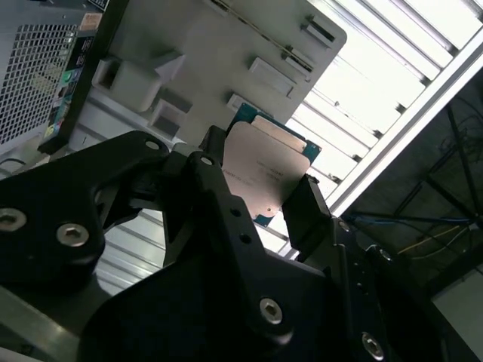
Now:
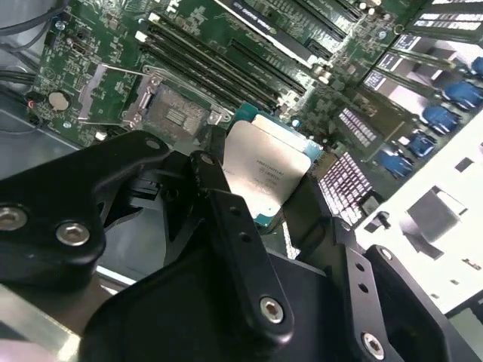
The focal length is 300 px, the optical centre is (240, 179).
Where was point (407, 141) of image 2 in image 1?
out of view
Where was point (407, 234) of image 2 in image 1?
hidden
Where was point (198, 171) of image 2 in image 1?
on the gripper
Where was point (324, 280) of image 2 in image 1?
on the gripper
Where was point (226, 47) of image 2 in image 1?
out of view
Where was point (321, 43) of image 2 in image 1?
out of view
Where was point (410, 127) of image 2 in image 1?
out of view
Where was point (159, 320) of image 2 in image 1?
on the gripper
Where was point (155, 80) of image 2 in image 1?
out of view
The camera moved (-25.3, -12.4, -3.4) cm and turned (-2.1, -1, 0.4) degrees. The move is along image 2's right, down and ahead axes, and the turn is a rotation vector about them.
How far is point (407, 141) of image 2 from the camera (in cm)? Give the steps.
Same point in image 1: out of view, so can't triangulate
Depth ≈ 22.1 cm
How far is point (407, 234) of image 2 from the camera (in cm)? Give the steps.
Same point in image 1: hidden, so can't triangulate
Depth ≈ 41.8 cm
